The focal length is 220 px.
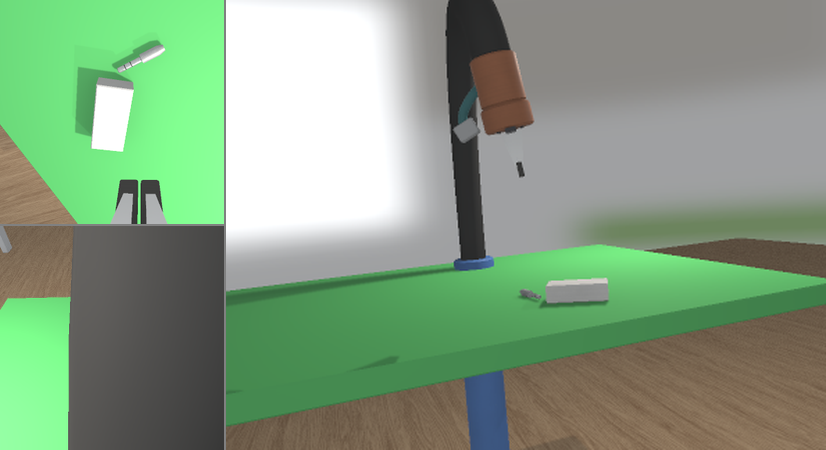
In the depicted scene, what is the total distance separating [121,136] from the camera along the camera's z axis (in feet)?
0.879

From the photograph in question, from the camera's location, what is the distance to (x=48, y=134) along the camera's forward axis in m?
0.304

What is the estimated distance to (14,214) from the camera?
56.61 inches

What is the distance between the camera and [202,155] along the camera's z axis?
308mm

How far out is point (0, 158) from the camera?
122.0 cm

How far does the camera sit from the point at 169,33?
22.9 cm

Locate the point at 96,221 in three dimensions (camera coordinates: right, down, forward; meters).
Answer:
(-0.025, 0.194, 0.391)

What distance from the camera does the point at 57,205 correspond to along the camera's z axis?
1.386 metres

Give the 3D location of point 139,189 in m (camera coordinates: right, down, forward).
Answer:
(0.046, 0.124, 0.348)

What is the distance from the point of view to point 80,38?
23.9 centimetres

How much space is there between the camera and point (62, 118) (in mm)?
290
